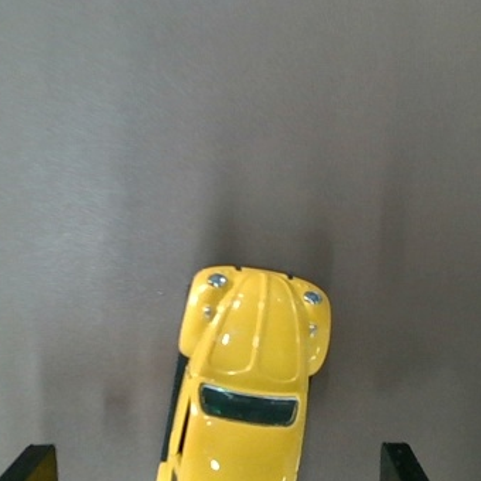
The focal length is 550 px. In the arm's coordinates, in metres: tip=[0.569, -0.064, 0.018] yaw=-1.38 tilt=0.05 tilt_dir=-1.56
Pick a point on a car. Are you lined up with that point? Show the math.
Car: at (239, 432)
Going straight down, the gripper lands at: (220, 453)
Gap right in the image ≈ 0.007 m
Gap up in the image ≈ 0.009 m
Image right, in the arm's axes = (cos(yaw), sin(yaw)) = (cos(-1.38), sin(-1.38)) = (0.190, -0.982)
Image up, in the arm's axes = (-sin(yaw), cos(yaw)) = (0.982, 0.190)
Move = gap right × image right + gap up × image up = 0.007 × (0.190, -0.982) + 0.009 × (0.982, 0.190) = (0.010, -0.005) m
Goal = tip + move = (0.569, -0.064) + (0.010, -0.005) = (0.579, -0.069) m
Length of the move = √(0.010² + (-0.005)²) = 0.011 m
Lined up (within 0.02 m)? 0.011 < 0.02, so yes
